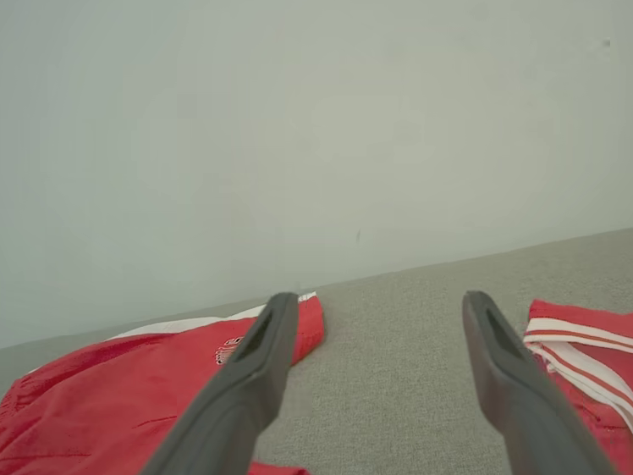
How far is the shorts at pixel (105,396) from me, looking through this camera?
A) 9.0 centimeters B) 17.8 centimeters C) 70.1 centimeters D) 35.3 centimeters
D
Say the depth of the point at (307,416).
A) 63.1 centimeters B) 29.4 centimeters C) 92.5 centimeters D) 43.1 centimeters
B
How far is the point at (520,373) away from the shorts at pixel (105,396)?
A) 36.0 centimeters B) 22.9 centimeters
A
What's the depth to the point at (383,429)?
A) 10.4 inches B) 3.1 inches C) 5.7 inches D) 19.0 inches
A
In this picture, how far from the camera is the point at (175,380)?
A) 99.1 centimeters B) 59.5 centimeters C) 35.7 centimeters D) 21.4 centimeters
C
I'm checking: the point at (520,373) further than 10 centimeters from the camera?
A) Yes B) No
B
